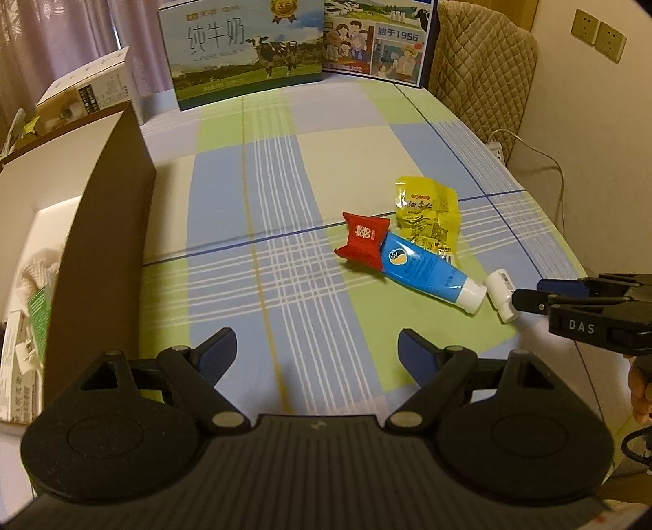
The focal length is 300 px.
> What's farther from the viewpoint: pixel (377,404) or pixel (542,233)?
Pixel (542,233).
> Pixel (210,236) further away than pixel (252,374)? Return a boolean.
True
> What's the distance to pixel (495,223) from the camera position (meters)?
0.323 m.
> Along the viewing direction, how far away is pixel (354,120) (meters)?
0.435 m.
